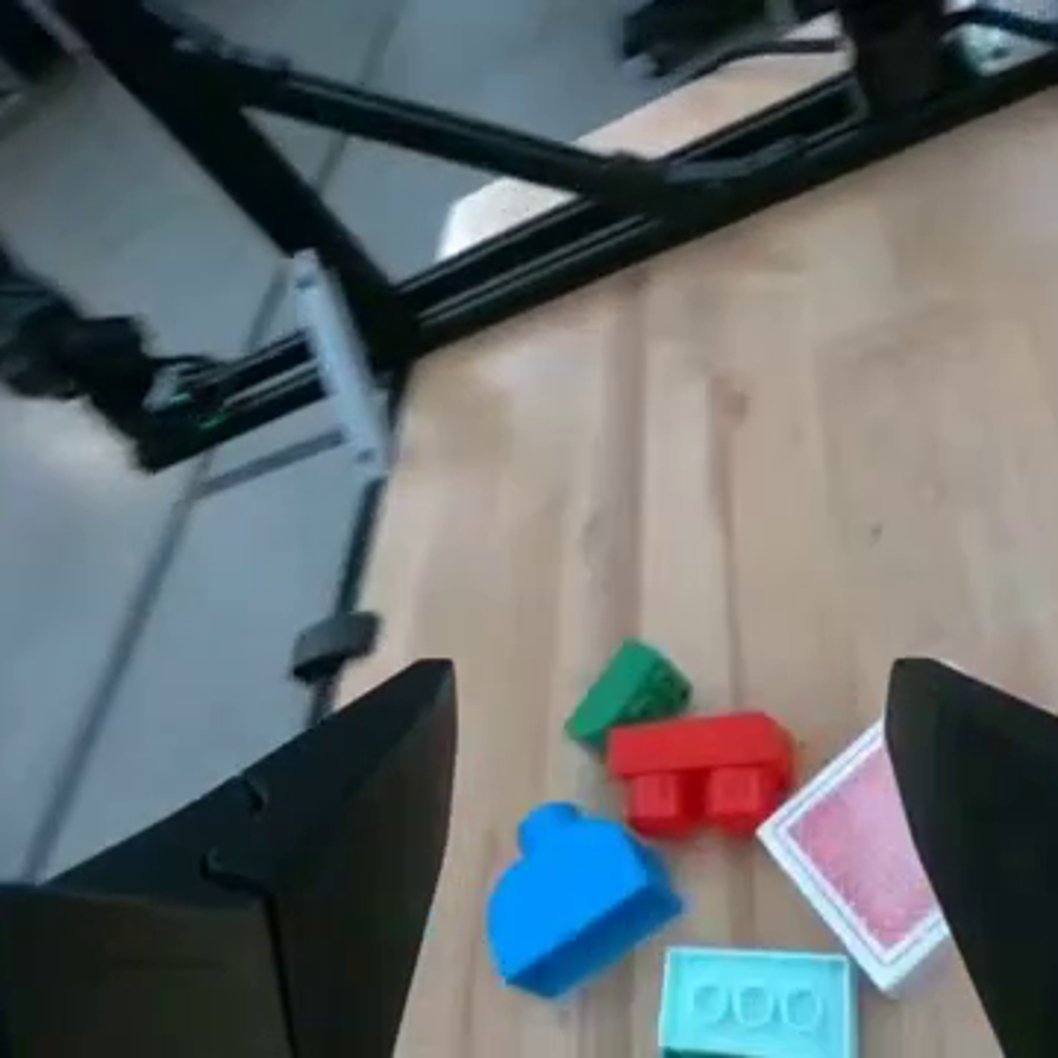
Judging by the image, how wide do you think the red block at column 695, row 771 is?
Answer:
The width across the red block at column 695, row 771 works out to 4.2cm.
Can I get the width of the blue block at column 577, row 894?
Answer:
The breadth of the blue block at column 577, row 894 is about 6.6cm.
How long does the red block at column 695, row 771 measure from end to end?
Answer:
The longest measurement of the red block at column 695, row 771 is around 6.6cm.
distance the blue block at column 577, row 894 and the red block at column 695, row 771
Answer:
Measured point to point, the blue block at column 577, row 894 and the red block at column 695, row 771 are 6.0cm apart.
